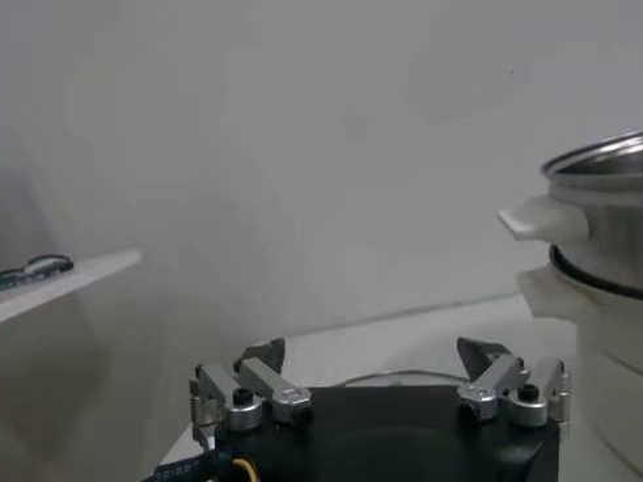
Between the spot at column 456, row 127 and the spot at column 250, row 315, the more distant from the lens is the spot at column 250, row 315.
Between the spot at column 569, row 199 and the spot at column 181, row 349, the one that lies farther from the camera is the spot at column 181, row 349.
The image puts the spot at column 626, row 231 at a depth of 234 millimeters.
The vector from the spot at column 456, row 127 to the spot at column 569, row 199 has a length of 363 millimeters.
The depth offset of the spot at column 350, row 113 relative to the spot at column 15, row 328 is -227 millimeters.
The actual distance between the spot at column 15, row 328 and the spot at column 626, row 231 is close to 1011 millimeters.
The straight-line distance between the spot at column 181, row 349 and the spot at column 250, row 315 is 157 millimeters.
